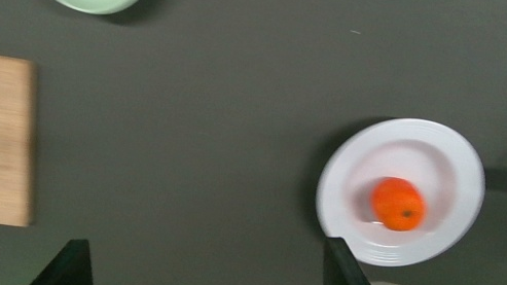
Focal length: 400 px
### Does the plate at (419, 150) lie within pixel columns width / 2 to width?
yes

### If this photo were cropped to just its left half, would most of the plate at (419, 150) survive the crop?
no

